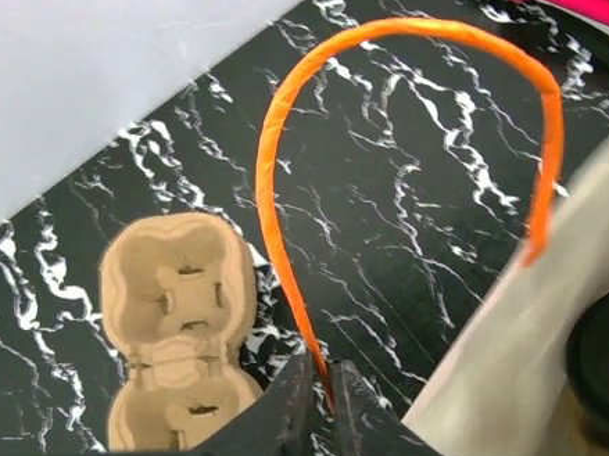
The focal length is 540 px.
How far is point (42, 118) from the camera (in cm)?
44.0
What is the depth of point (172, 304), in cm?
42.0
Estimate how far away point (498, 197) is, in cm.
42.8
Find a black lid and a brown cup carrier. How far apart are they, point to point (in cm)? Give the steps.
Black lid: pixel (594, 337), depth ≈ 27.9 cm
Brown cup carrier: pixel (178, 272), depth ≈ 42.8 cm
Gap in the image plane ≈ 26.1 cm
Depth gap = 42.8 - 27.9 = 14.9 cm
Total distance = sqrt(gap in the image plane^2 + depth gap^2) = sqrt(26.1^2 + 14.9^2) = 30.1 cm
